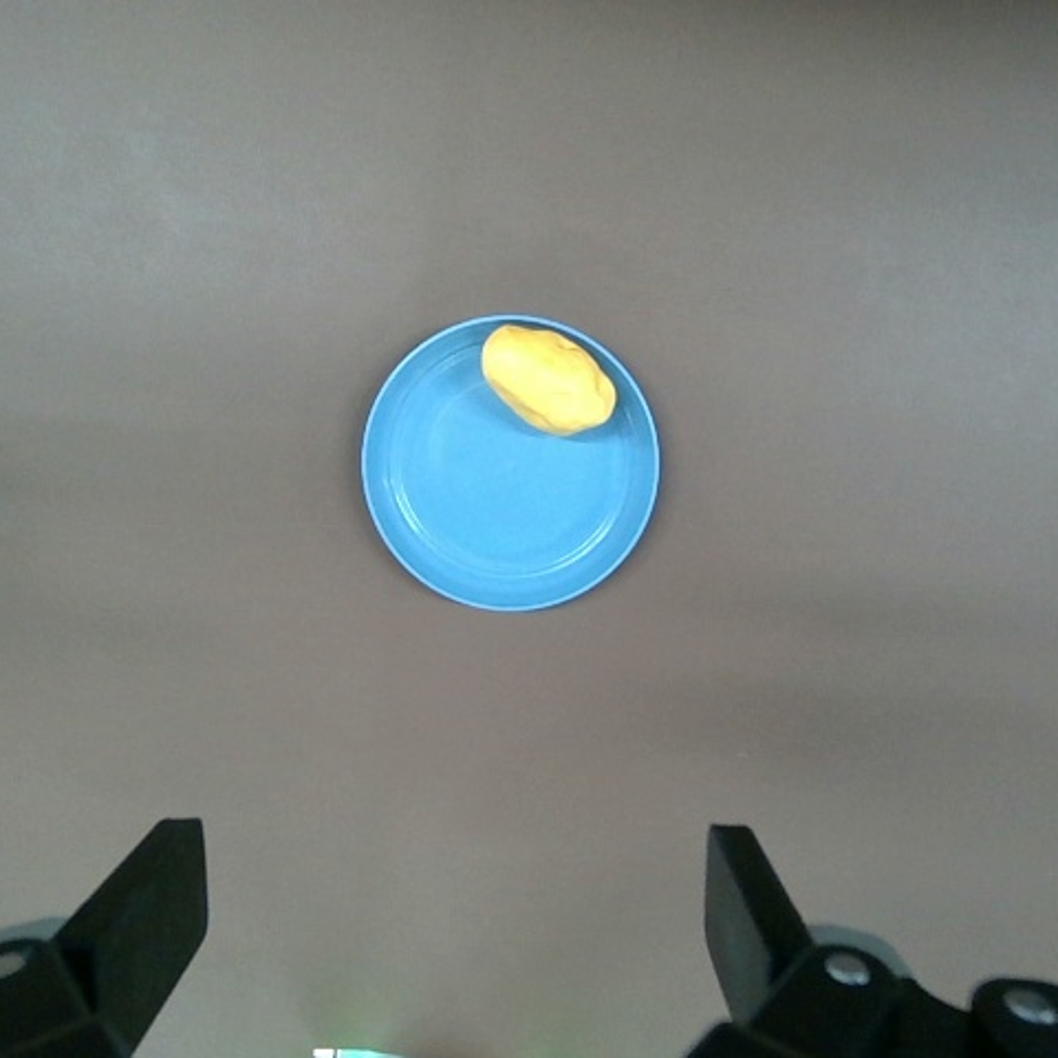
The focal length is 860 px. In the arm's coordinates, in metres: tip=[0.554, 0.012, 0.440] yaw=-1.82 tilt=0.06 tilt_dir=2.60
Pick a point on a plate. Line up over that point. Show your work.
Plate: pixel (505, 508)
Spot straight below the gripper: (510, 508)
Offset right in the image ≈ -0.003 m
Offset up in the image ≈ 0.000 m
Image right, in the arm's axes = (cos(yaw), sin(yaw)) = (cos(-1.82), sin(-1.82)) = (-0.247, -0.969)
Image up, in the arm's axes = (-sin(yaw), cos(yaw)) = (0.969, -0.247)
Move = offset right × image right + offset up × image up = -0.003 × (-0.247, -0.969) + 0.000 × (0.969, -0.247) = (0.001, 0.003) m
Target = tip + move = (0.554, 0.012) + (0.001, 0.003) = (0.555, 0.015) m
Distance to move = √(0.001² + 0.003²) = 0.003 m
Lined up before moving (within 0.02 m)? 0.003 < 0.02, so yes
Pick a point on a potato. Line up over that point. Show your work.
Potato: pixel (549, 375)
Spot straight below the gripper: (510, 508)
Offset right in the image ≈ 0.027 m
Offset up in the image ≈ 0.090 m
Image right, in the arm's axes = (cos(yaw), sin(yaw)) = (cos(-1.82), sin(-1.82)) = (-0.247, -0.969)
Image up, in the arm's axes = (-sin(yaw), cos(yaw)) = (0.969, -0.247)
Move = offset right × image right + offset up × image up = 0.027 × (-0.247, -0.969) + 0.090 × (0.969, -0.247) = (0.081, -0.048) m
Target = tip + move = (0.554, 0.012) + (0.081, -0.048) = (0.635, -0.036) m
Distance to move = √(0.081² + (-0.048)²) = 0.094 m
Lined up before moving (within 0.02 m)? 0.094 ≥ 0.02, so no
